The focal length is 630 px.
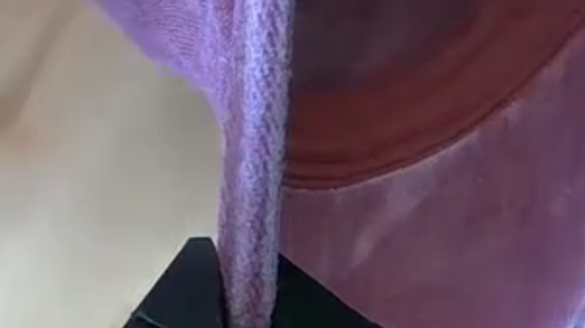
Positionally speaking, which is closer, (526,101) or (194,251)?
(194,251)

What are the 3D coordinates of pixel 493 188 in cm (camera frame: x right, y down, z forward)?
(5.3, 0.7, 17.8)

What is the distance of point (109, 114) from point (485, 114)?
0.131 meters

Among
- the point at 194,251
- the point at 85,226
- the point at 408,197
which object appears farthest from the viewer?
the point at 85,226

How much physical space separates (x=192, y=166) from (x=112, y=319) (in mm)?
70

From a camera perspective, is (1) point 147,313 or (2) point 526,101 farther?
(2) point 526,101

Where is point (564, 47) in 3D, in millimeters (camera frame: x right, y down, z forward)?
(71, -31, 179)

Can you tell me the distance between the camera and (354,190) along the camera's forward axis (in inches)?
6.73

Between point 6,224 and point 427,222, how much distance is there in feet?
0.471

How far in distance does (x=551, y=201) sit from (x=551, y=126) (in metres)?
0.020

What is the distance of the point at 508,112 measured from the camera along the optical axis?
0.585 ft

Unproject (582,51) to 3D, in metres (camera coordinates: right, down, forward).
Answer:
(0.075, -0.030, 0.179)

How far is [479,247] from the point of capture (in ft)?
0.583

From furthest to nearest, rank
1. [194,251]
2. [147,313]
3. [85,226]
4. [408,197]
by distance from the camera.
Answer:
1. [85,226]
2. [408,197]
3. [194,251]
4. [147,313]

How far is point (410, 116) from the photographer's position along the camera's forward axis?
0.571 feet

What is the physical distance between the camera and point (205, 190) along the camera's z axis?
0.262 meters

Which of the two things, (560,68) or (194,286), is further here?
(560,68)

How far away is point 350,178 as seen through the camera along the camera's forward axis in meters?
0.170

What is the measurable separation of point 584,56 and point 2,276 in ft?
0.649

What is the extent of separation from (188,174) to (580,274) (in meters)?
0.144

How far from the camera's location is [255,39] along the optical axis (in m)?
0.078

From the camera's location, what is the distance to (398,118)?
17.3 cm

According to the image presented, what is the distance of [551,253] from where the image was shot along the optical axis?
180 millimetres
